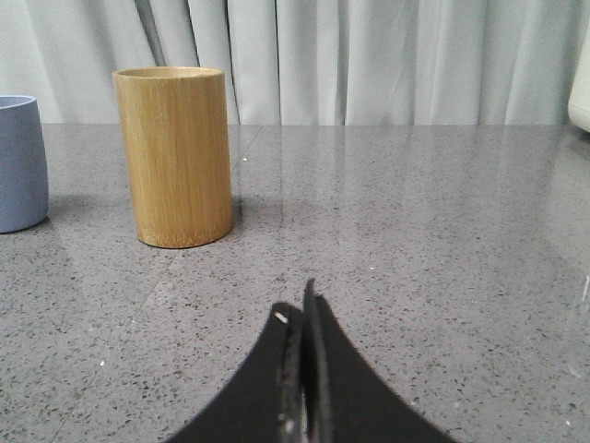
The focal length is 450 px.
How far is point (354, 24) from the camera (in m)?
0.689
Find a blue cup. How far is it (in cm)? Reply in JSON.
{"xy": [23, 161], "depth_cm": 37.3}
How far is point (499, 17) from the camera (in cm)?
66.8
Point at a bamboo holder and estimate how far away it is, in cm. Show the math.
Position in the image: (171, 106)
Opposite edges: (126, 160), (228, 153)
Span in pixels = √((228 − 126)² + (160 − 153)²) = 102 px
Physical span ≈ 7.5 cm
Depth = focal length × physical span / span in pixels = 450 × 7.5 / 102 = 33.1 cm
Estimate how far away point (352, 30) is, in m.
0.695
